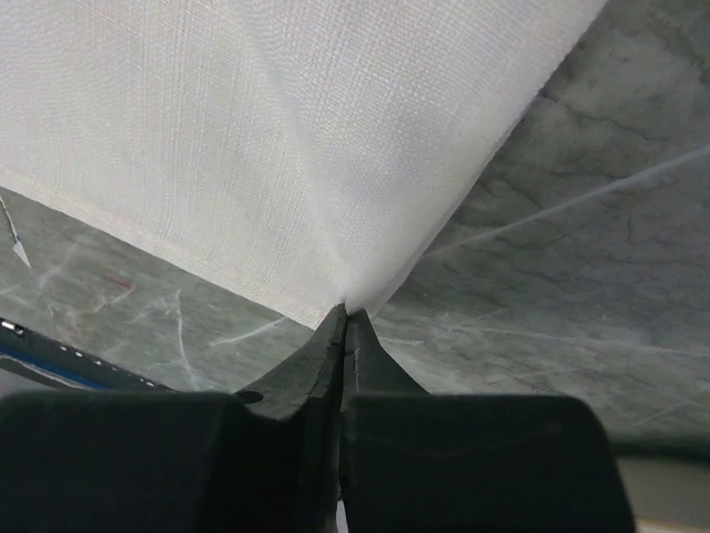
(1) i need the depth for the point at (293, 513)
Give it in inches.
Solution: 2.5 in
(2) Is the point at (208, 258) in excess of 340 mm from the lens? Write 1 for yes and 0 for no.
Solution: 0
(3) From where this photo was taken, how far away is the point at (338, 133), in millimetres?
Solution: 107 mm
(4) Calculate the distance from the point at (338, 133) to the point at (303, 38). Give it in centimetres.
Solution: 2.3 cm
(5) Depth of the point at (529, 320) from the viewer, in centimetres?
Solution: 14.7 cm
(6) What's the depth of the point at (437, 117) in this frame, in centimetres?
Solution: 9.8 cm
